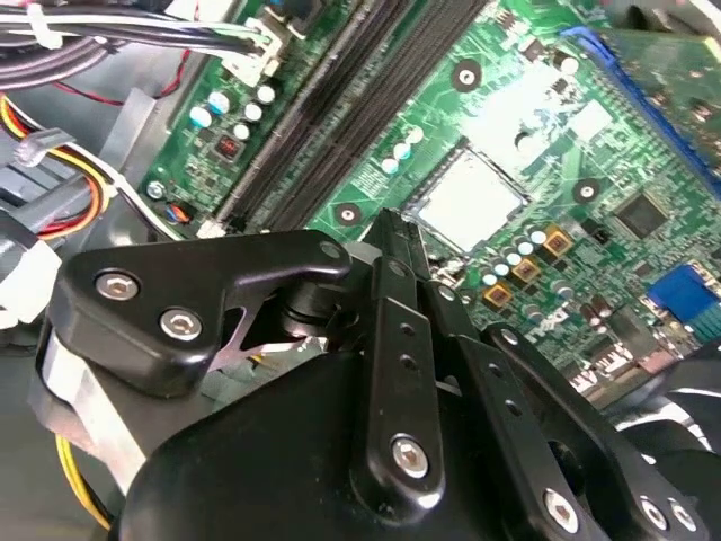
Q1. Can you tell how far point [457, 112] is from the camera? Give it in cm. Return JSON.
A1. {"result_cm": 18.0}

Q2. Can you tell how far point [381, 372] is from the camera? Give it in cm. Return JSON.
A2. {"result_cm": 7.7}

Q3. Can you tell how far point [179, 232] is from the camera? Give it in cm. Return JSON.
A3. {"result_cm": 20.9}

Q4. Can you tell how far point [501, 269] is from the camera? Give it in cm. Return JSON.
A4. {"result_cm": 20.9}

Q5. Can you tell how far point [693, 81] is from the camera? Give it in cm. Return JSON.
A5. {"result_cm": 12.3}

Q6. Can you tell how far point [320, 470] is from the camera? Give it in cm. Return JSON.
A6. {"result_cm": 6.3}

